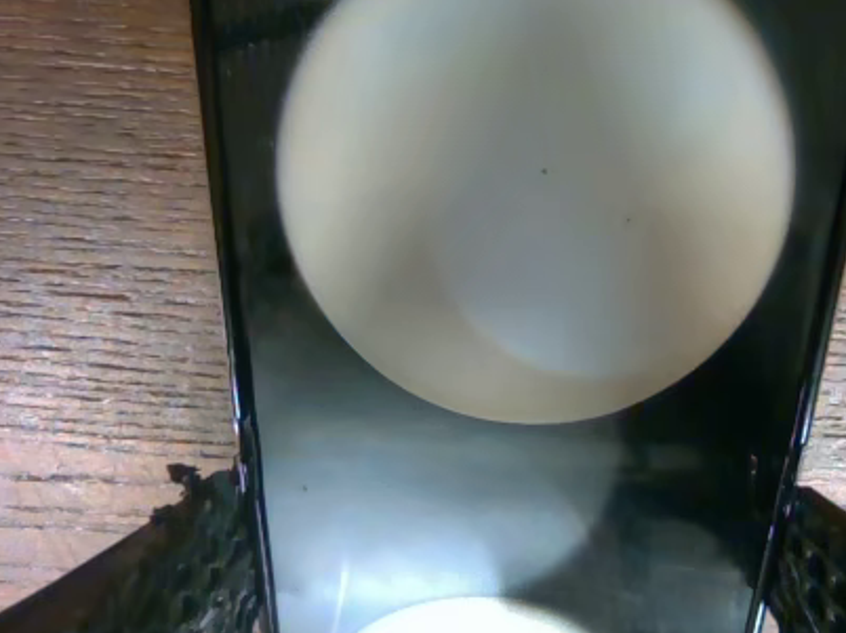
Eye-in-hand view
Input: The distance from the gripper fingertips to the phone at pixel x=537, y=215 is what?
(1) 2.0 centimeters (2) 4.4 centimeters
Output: (2) 4.4 centimeters
